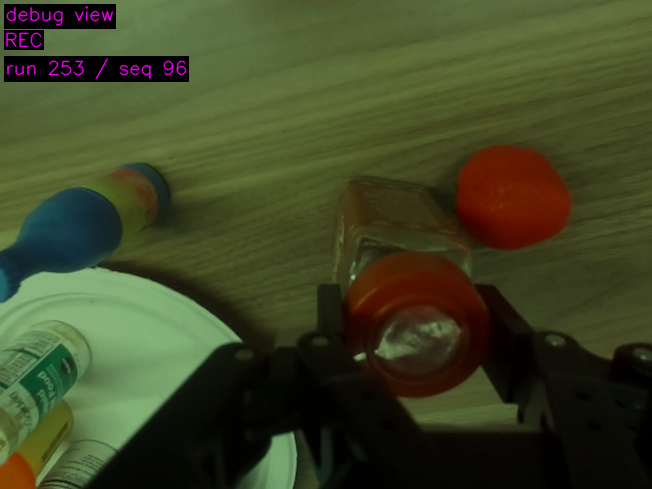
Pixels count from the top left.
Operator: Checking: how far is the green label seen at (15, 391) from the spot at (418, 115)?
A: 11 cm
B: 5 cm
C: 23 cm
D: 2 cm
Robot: C
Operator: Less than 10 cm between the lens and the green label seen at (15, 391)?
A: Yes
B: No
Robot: B
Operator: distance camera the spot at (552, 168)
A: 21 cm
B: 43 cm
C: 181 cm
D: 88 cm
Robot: A
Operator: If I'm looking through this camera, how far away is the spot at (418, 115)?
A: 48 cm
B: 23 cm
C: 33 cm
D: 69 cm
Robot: B
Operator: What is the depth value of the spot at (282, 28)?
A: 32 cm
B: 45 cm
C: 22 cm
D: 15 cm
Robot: C
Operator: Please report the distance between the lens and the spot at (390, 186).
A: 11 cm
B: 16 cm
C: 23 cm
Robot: C
